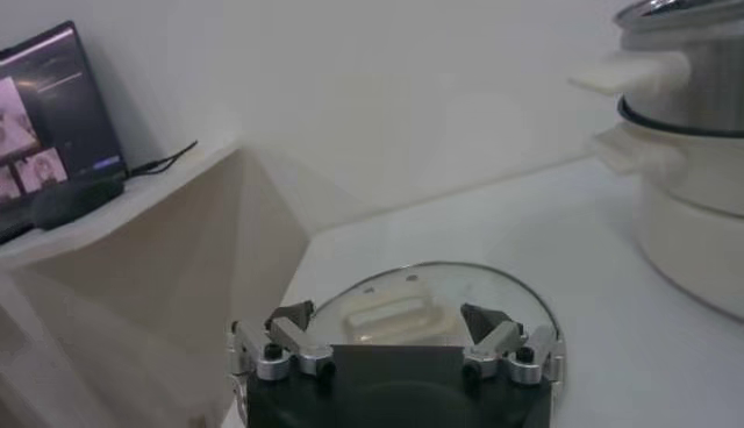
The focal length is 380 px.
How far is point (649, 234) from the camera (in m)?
0.34
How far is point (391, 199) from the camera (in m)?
0.66
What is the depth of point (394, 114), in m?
0.60
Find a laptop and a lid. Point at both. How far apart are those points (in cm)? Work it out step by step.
Laptop: pixel (61, 148), depth: about 63.3 cm
Lid: pixel (401, 308), depth: about 32.9 cm
Difference across the image: about 58.0 cm
Depth difference = 63.3 - 32.9 = 30.4 cm
Straight-line distance = sqrt(difference across the image^2 + depth difference^2) = sqrt(58.0^2 + 30.4^2) = 65.5 cm
